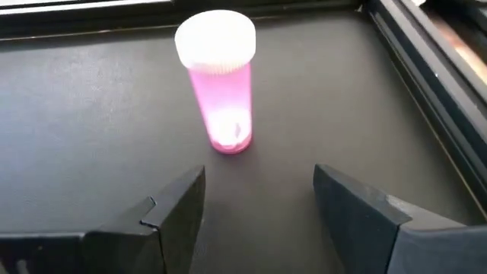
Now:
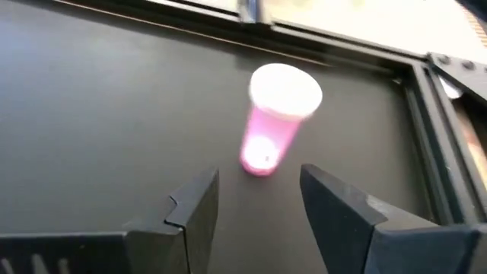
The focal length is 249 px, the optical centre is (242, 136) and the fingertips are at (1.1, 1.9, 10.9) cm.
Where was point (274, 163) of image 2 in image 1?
[248, 130]
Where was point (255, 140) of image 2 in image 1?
[215, 114]
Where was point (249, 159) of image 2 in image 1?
[218, 138]
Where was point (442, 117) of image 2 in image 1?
[418, 29]
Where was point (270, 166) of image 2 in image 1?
[245, 136]
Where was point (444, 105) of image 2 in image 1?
[414, 15]
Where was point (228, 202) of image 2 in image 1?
[209, 191]
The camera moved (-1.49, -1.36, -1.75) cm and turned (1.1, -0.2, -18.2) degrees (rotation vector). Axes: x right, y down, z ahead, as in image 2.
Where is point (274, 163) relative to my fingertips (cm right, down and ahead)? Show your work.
In image 1: (248, 130)
Lens distortion: small
With the camera's turn undone = (248, 130) rotated by (-1.1, 0.2, 18.2) degrees = (250, 137)
Parallax in y = 137 - 163 = -26 px
Pixels from centre = 137 - 136 = 1 px
Depth = (focal length * move down - pixels from centre * move ahead) / parallax = (249 * (-1.36) - 1 * (-1.75)) / (-26) = (-338.64 - (-1.75)) / (-26) = -336.89 / (-26) = 13.0 cm
Right of the camera = (x - centre x) * depth / focal length = (274 - 242) * 13.0 / 249 = 1.7 cm
Down from the camera = (y - centre y) * depth / focal length = (163 - 136) * 13.0 / 249 = 1.4 cm
Offset = (right, down, depth) - fingertips = (1.7, 1.4, 13.0) - (1.1, 1.9, 10.9) = (0.6, -0.5, 2.1) cm
Would closing now pinch that exact spot? no
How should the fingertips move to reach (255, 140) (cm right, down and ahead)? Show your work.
In image 1: (215, 114)
Lens distortion: small
With the camera's turn undone = (215, 114) rotated by (-1.1, 0.2, 18.2) degrees = (223, 112)
Parallax in x = 223 - 255 = -32 px
Pixels from centre = 223 - 242 = -19 px
Depth = (focal length * move right - pixels from centre * move ahead) / parallax = (249 * (-1.49) - (-19) * (-1.75)) / (-32) = (-371.01 - 33.25) / (-32) = -404.26 / (-32) = 12.6 cm
Right of the camera = (x - centre x) * depth / focal length = (255 - 242) * 12.6 / 249 = 0.7 cm
Down from the camera = (y - centre y) * depth / focal length = (140 - 136) * 12.6 / 249 = 0.2 cm
Offset = (right, down, depth) - fingertips = (0.7, 0.2, 12.6) - (1.1, 1.9, 10.9) = (-0.4, -1.7, 1.7) cm
Would closing now pinch that exact spot? no
